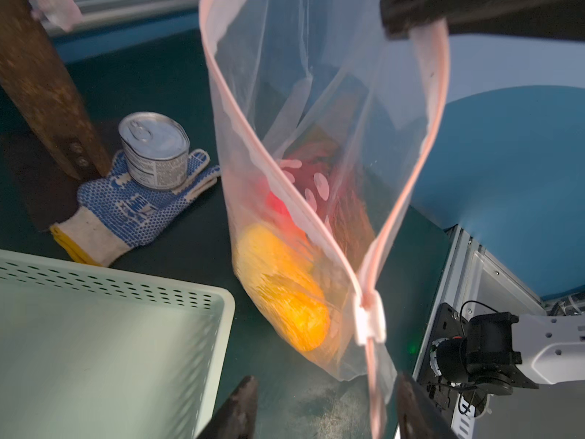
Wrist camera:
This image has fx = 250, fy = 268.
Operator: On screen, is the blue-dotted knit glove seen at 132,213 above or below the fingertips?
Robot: Above.
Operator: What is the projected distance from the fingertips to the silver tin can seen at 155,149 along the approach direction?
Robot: Approximately 0.253 m.
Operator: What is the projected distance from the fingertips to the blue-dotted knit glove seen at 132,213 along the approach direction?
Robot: Approximately 0.235 m.
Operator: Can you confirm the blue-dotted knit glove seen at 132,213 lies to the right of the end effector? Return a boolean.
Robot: False
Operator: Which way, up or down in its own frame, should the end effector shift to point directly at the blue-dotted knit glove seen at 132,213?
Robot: Down.
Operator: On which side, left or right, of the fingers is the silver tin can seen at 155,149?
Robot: Left.
